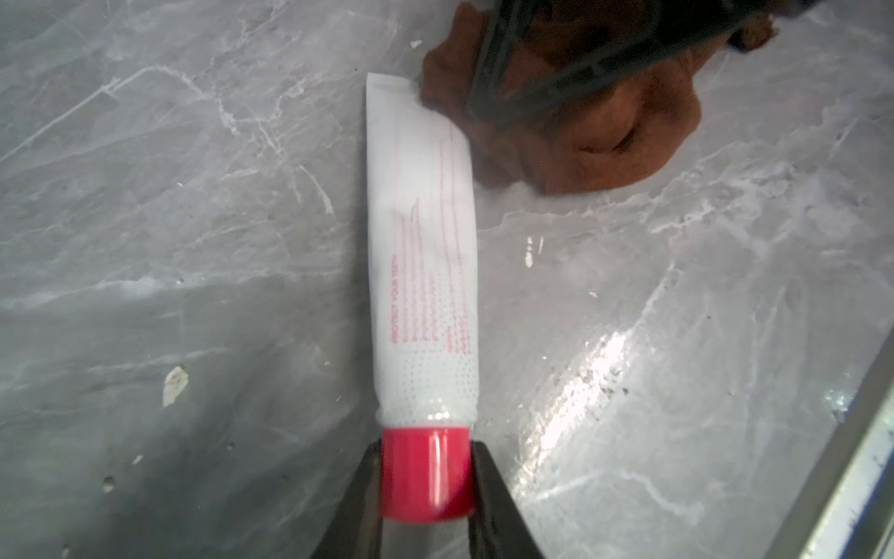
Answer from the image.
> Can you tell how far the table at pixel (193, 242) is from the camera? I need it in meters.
0.132
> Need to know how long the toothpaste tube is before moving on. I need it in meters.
0.146
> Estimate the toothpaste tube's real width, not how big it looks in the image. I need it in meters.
0.038
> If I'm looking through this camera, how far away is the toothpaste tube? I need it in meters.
0.113
